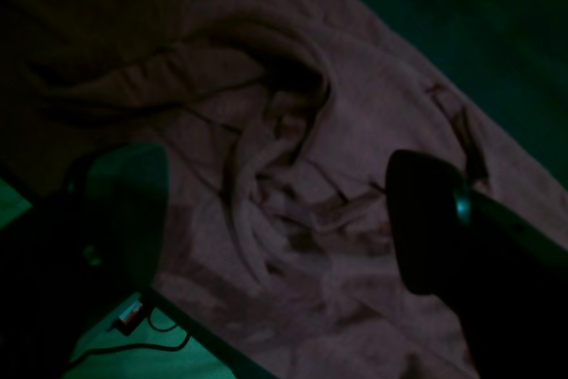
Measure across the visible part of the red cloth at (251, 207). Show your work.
True span ≈ 21.5 cm
Edge pixels: (174, 303), (393, 32)
Span in pixels = √((393 − 174)² + (303 − 32)²) = 348 px
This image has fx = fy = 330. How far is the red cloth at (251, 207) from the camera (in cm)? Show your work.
Distance = focal length × true span ÷ span in pixels = 330 × 21.5 ÷ 348 = 20.4 cm
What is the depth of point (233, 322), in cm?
21.2
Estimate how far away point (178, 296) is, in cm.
20.9
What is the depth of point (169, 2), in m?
0.19
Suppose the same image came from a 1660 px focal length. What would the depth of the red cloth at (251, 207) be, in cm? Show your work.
Distance = focal length × true span ÷ span in pixels = 1660 × 21.5 ÷ 348 = 102.6 cm
